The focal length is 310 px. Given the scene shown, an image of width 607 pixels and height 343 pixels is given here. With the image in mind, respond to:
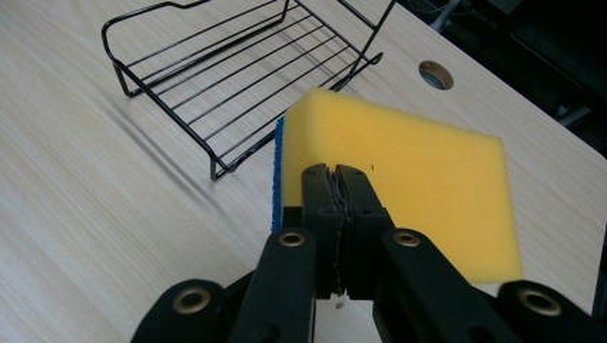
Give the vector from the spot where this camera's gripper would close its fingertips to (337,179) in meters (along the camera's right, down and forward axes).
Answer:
(0.003, -0.004, -0.005)

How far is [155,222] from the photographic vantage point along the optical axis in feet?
0.726

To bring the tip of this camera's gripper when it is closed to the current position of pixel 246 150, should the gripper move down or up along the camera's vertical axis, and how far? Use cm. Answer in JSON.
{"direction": "up", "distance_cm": 2.4}

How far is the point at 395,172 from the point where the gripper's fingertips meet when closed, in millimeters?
41

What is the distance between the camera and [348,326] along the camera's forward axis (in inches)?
8.75

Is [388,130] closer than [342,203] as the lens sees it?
No

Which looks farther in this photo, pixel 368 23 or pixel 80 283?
pixel 368 23

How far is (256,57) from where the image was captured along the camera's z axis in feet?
1.061

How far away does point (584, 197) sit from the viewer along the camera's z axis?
35.2cm

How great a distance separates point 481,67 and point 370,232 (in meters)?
0.444

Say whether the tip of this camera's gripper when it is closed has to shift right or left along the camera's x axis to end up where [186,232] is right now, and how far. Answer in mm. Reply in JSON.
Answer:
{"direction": "left", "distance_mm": 93}

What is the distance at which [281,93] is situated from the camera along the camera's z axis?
309 mm

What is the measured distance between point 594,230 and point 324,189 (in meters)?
0.394

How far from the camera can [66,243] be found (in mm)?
201

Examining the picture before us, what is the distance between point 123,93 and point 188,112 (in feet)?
0.179

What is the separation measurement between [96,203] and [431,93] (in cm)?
35.4

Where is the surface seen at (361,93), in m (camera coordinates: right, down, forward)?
(0.063, -0.084, 0.338)

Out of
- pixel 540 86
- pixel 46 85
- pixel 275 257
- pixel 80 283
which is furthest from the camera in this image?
pixel 540 86

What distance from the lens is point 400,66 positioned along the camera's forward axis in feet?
1.240

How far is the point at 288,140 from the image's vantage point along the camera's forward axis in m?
0.155

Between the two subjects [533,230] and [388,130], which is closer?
[388,130]

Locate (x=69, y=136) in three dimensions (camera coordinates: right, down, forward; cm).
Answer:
(-17.7, -2.6, 23.4)

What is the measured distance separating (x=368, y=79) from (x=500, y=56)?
4.509ft

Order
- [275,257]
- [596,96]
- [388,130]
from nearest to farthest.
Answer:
[275,257] < [388,130] < [596,96]

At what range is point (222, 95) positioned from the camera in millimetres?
290

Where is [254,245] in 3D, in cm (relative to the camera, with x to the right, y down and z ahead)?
(-3.6, 5.5, 23.2)

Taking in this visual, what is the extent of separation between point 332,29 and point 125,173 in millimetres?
259
